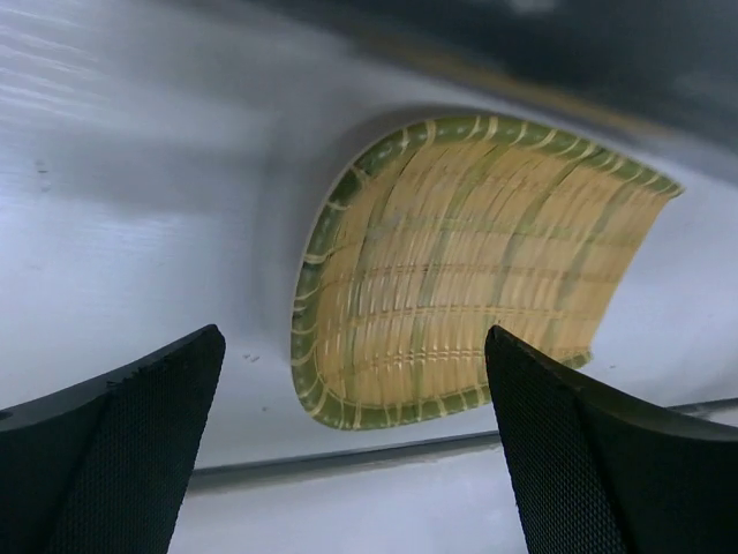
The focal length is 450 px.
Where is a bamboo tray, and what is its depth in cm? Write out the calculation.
Position in the image: (467, 224)
Edges: (377, 427), (542, 126)
Span in pixels = sqrt((542 - 377)^2 + (427 - 126)^2) = 343 px
Actual span: about 16.8 cm
Distance from the camera = focal length * actual span / span in pixels = 450 * 16.8 / 343 = 22.0 cm
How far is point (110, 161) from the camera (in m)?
0.158
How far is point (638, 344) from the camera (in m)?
0.379
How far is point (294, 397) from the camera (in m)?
0.257
